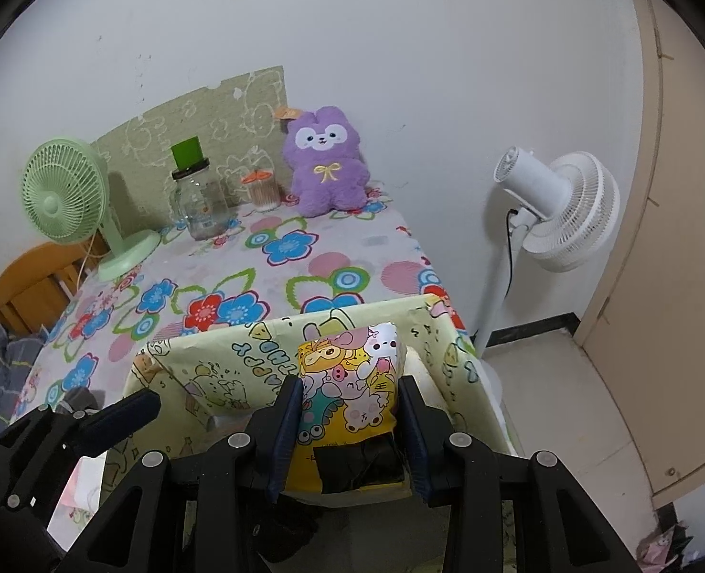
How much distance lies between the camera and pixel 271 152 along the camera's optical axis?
55.2 cm

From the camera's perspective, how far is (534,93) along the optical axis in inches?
19.52

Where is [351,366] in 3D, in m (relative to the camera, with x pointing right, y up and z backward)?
(0.000, -0.032, -0.116)

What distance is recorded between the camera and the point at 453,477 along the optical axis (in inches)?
2.46

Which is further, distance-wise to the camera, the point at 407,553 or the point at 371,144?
the point at 371,144

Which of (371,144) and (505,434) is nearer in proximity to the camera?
(505,434)

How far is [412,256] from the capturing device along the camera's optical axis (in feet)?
1.214

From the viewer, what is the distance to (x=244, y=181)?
1.565ft

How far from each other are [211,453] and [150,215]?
0.710m

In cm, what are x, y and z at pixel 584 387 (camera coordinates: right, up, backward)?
(95.6, -38.7, -87.5)

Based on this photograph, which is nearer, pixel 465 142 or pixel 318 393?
pixel 318 393

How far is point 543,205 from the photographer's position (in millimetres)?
491

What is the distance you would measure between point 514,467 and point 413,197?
65.4 centimetres

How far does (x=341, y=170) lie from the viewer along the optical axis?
46.6 cm

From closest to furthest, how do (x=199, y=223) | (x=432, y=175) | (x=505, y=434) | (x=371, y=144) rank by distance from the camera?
1. (x=505, y=434)
2. (x=199, y=223)
3. (x=371, y=144)
4. (x=432, y=175)

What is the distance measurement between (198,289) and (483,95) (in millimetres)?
679

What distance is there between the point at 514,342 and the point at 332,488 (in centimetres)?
125.3

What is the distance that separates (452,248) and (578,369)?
84.3 centimetres

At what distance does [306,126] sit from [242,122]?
0.475ft

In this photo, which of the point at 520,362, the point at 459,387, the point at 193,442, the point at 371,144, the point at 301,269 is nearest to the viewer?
the point at 459,387

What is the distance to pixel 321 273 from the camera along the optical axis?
1.187ft

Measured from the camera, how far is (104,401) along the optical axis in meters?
0.231

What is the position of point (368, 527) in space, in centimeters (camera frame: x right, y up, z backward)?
(1.1, -14.6, -13.4)
